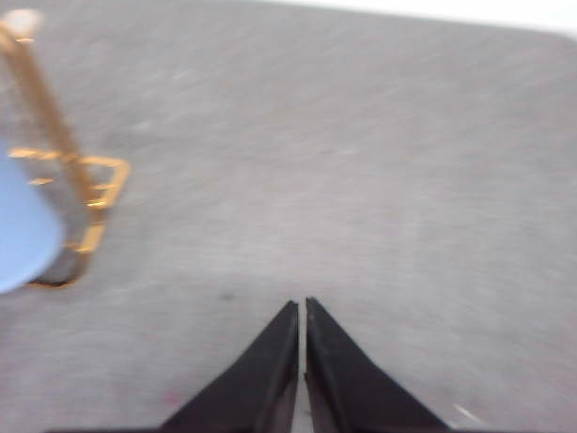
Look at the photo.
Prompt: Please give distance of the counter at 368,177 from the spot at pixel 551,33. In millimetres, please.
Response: Around 418 mm.

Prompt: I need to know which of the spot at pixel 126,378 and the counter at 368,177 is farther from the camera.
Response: The counter at 368,177.

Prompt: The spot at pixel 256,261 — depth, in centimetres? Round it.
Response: Around 35 cm.

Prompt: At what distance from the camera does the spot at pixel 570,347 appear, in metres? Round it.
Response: Around 0.32 m.

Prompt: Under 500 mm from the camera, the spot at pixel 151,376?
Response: Yes.

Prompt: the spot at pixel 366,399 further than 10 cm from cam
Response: No.

